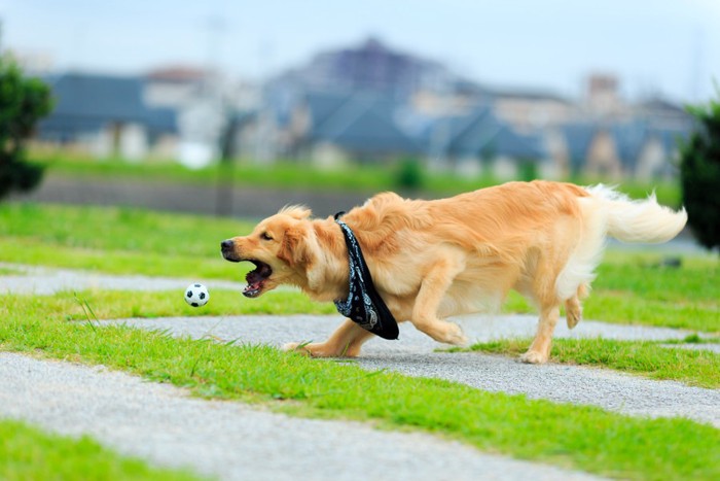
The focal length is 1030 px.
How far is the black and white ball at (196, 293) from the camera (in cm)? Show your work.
Edge pixels: (184, 295), (209, 295)
True size ≈ 21.7 cm
Size in pixels = 209 - 184 = 25 px
Depth = focal length × true size / size in pixels = 1030 × 21.7 / 25 = 894.0 cm
